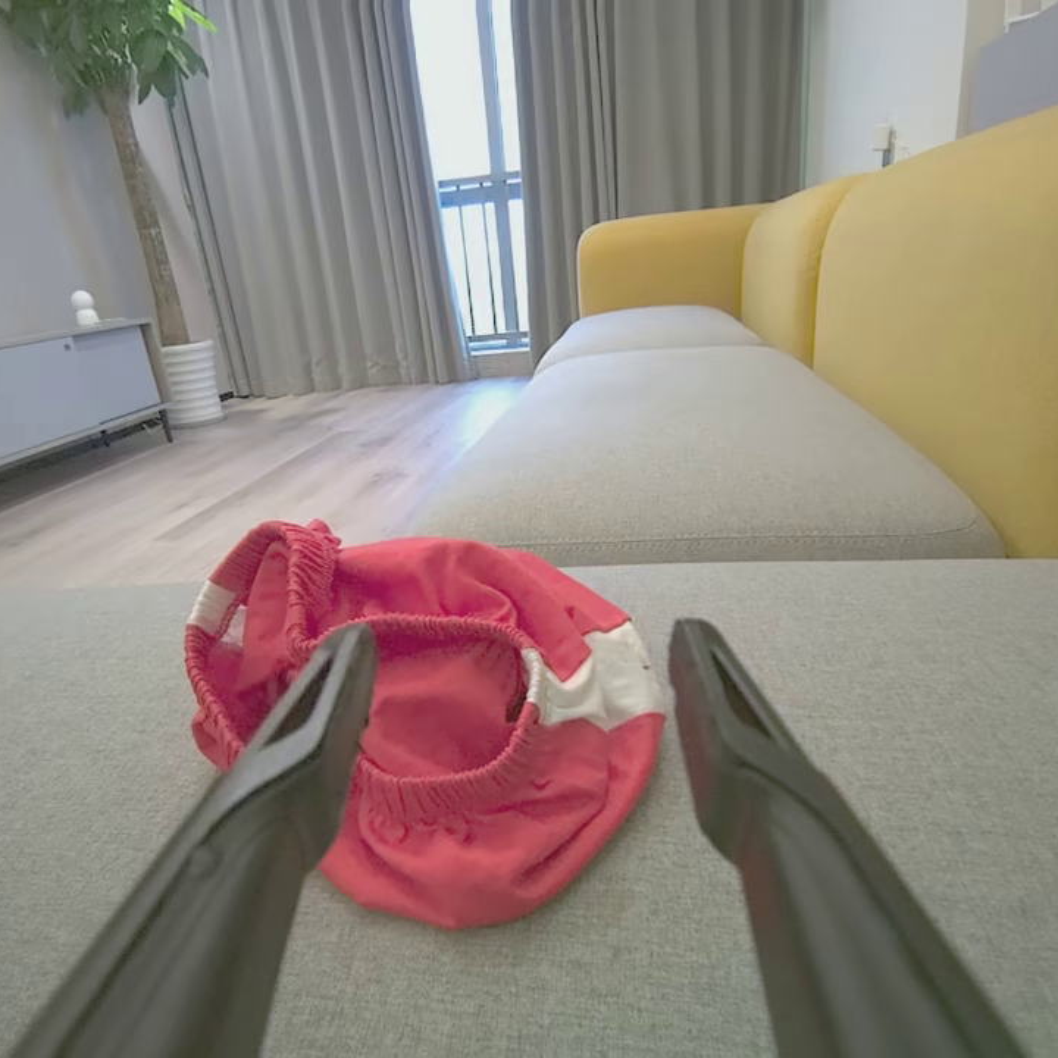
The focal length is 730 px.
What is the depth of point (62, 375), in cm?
246.4
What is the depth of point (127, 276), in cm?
325.3
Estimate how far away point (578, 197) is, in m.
3.38
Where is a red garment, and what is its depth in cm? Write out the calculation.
Pixel: (506, 651)
Endpoints: (367, 906), (458, 541)
Apparent size = √((458 − 367)² + (906 − 541)²) = 376 px
Real size ≈ 12.9 cm
Depth = focal length × real size ÷ apparent size = 730 × 12.9 ÷ 376 = 25.0 cm
